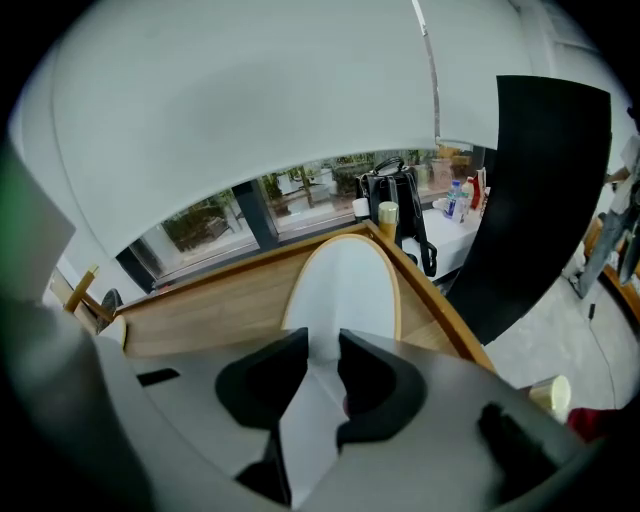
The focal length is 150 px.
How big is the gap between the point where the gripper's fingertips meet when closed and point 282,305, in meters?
0.06

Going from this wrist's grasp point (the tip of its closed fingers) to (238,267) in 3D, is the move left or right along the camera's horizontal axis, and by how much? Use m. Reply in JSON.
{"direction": "left", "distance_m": 0.116}

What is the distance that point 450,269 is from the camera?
0.71 meters

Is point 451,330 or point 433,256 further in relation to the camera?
point 433,256

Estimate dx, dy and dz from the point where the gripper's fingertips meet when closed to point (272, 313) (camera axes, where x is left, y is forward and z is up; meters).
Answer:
(0.048, 0.047, -0.010)

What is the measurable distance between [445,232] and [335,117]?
0.70m

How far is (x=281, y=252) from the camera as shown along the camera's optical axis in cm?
20.4

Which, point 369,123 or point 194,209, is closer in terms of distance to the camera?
point 369,123

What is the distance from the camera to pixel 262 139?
38.1cm

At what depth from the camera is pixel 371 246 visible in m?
0.16

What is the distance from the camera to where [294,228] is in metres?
0.80

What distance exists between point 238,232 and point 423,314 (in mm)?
955

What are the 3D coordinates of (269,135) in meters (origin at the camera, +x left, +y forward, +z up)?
(0.166, 0.379, 0.371)

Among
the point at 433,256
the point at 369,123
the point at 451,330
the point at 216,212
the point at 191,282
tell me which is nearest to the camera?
the point at 451,330

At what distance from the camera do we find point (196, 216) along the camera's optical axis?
2.436 ft

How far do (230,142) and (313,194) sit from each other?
1.835ft

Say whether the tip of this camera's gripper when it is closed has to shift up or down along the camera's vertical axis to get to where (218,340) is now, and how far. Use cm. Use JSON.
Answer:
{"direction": "down", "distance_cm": 4.3}

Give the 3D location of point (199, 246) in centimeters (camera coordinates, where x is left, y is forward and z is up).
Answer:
(85.2, 86.7, 6.1)

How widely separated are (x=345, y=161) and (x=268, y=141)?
1.736 feet

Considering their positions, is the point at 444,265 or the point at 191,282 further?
the point at 444,265

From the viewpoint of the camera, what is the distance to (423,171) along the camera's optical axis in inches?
35.55

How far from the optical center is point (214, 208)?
0.74 m

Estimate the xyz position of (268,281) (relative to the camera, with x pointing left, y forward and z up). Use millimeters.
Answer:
(71, 186, -34)

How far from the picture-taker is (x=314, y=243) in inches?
8.04

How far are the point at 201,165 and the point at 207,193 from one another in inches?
3.84

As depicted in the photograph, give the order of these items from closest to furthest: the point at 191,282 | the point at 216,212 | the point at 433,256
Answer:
1. the point at 191,282
2. the point at 433,256
3. the point at 216,212

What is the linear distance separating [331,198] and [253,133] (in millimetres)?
605
